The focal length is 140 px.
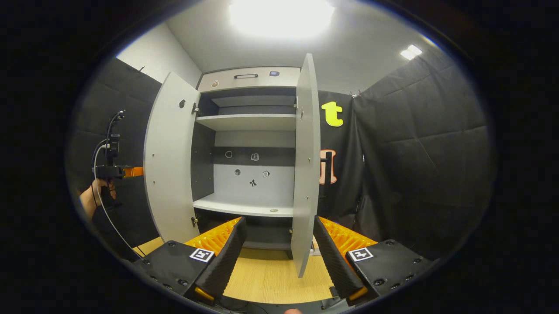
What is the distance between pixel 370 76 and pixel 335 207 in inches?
61.36

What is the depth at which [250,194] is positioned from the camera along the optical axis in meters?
0.72

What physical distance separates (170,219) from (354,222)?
4.084ft

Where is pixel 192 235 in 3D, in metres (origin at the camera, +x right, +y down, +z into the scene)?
(-0.384, 0.374, 0.434)

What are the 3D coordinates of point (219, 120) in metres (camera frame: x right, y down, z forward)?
(-0.263, -0.194, 0.537)

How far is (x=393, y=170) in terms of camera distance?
69.9 cm

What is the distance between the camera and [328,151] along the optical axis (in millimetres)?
1033

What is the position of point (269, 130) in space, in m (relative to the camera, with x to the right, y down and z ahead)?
(-0.057, -0.176, 0.700)

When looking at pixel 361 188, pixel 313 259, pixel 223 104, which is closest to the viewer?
pixel 313 259

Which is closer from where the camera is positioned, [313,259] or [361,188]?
[313,259]

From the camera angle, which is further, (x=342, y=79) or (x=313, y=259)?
(x=342, y=79)

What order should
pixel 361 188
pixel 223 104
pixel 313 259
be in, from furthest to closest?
pixel 361 188
pixel 223 104
pixel 313 259

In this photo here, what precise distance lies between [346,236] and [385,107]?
105.8 centimetres

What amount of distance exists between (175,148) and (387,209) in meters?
1.23

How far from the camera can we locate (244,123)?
579 millimetres

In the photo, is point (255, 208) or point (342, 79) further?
point (342, 79)

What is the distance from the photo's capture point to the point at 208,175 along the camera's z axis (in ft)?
2.14

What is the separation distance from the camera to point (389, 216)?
663 millimetres

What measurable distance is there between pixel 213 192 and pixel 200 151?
27.8cm

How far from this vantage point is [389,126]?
0.71m

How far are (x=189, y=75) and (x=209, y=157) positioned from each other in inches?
19.12

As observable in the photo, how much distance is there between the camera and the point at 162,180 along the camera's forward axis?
1.090ft

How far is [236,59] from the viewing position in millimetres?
431
